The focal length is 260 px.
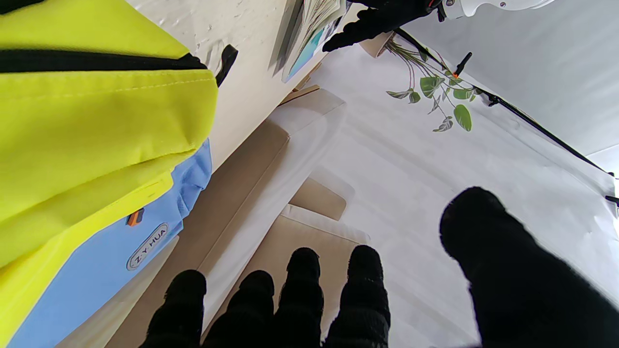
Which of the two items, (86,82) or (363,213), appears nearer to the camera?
(86,82)

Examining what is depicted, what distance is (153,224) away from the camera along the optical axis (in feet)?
0.958

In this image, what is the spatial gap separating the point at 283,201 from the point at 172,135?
1.579ft

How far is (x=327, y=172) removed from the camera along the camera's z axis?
0.661 metres

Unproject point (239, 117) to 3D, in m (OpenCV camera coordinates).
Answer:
(-0.096, -0.092, 0.435)

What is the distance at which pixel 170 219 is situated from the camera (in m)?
0.317

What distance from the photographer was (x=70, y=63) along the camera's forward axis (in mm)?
101

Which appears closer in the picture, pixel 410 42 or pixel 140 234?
pixel 140 234

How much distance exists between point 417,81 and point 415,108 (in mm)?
139

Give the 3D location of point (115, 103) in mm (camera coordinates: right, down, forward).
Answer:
(-76, -29, 109)

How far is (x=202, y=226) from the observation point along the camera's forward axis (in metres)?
0.554

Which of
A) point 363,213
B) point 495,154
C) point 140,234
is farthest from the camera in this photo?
point 495,154

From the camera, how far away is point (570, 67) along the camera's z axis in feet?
2.742

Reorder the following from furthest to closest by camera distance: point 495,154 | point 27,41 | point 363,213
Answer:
point 495,154 → point 363,213 → point 27,41

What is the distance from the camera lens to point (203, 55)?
0.790 ft

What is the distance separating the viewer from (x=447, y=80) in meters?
1.001

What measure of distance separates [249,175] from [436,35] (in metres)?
0.900

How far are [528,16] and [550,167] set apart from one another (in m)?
0.497

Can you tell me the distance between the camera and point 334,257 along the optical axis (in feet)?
1.871

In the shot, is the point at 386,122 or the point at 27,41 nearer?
the point at 27,41

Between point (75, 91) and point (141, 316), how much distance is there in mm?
528

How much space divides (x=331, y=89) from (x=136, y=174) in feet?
2.658

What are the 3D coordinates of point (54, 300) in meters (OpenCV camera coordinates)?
(-0.196, 0.103, 0.209)
